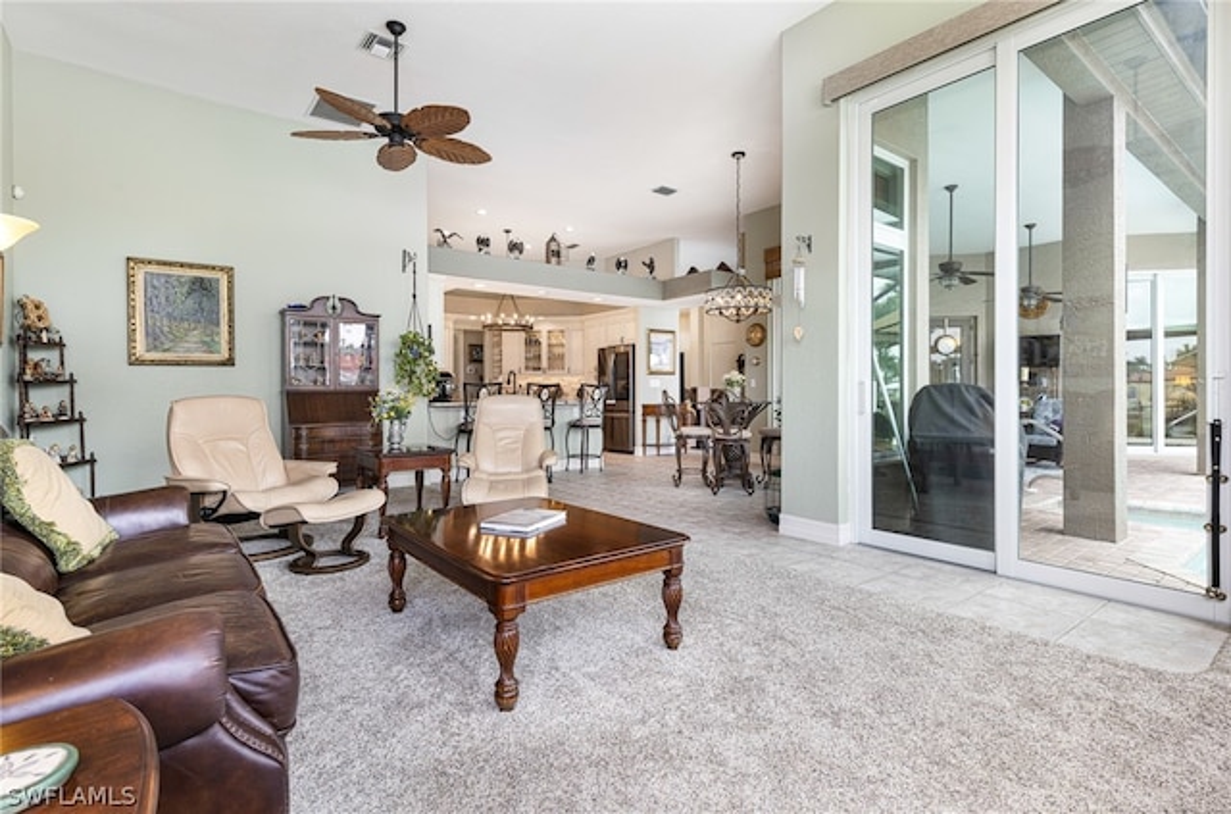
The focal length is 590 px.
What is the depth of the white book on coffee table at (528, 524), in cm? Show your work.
Edges: (478, 524), (566, 521)
Real size ~ 38.9 cm
Apparent size = sqrt((566 - 478)**2 + (524 - 521)**2) = 88 px
Distance = focal length * real size / apparent size = 590 * 38.9 / 88 = 260.8 cm
